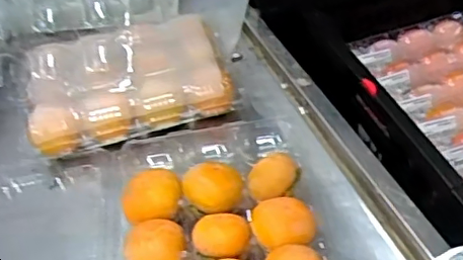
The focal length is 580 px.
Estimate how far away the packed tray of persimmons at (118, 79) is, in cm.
61.5
